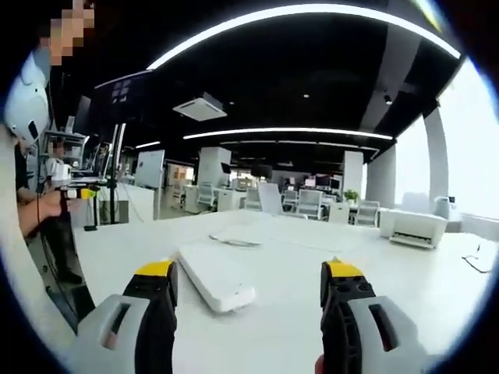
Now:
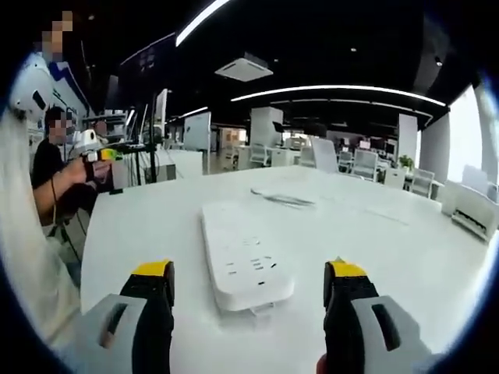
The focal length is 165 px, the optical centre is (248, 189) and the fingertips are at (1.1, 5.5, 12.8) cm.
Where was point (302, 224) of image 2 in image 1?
[254, 261]
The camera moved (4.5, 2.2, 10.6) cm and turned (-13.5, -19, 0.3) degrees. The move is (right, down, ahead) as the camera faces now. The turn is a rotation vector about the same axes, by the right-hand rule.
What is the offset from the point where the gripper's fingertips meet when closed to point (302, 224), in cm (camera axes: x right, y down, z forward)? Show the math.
Match in image 1: (254, 261)
Lens distortion: small
Without the rotation = (254, 261) rotated by (13.5, 19, -0.3) degrees = (310, 221)
Shift in x = 310 - 302 = 8 px, too small to triangulate
Depth by eye ≈ 30.1 cm
Right of the camera ≈ 10.3 cm
Down from the camera ≈ 6.9 cm
Offset = (right, down, depth) - fingertips = (10.3, 6.9, 30.1) - (1.1, 5.5, 12.8) = (9.2, 1.4, 17.3) cm
Between the fingers? no
